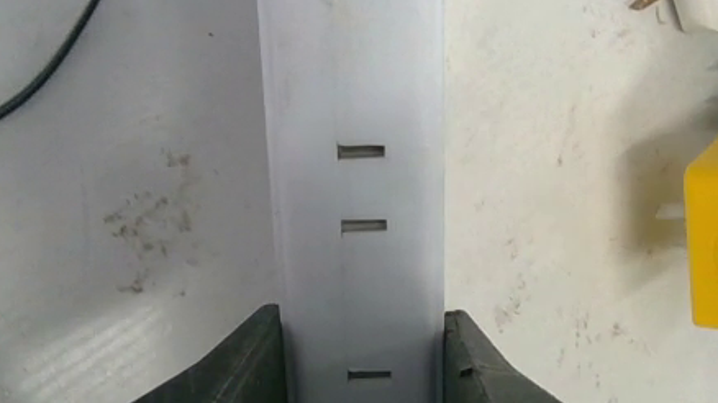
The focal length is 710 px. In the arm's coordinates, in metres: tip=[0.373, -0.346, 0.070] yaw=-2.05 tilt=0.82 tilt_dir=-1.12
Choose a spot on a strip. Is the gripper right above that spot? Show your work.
Strip: pixel (361, 169)
Where the gripper would land: (366, 322)
Offset right in the picture ≈ -0.011 m
Offset up in the picture ≈ 0.036 m
Picture right, in the arm's axes = (cos(yaw), sin(yaw)) = (cos(-2.05), sin(-2.05)) = (-0.461, -0.887)
Picture up, in the arm's axes = (-sin(yaw), cos(yaw)) = (0.887, -0.461)
Move = offset right * picture right + offset up * picture up = -0.011 * (-0.461, -0.887) + 0.036 * (0.887, -0.461) = (0.037, -0.007) m
Target = tip + move = (0.373, -0.346) + (0.037, -0.007) = (0.410, -0.353) m
Distance to move = sqrt(0.037^2 + (-0.007)^2) = 0.038 m
Lined up (within 0.02 m)? 0.038 >= 0.02, so no
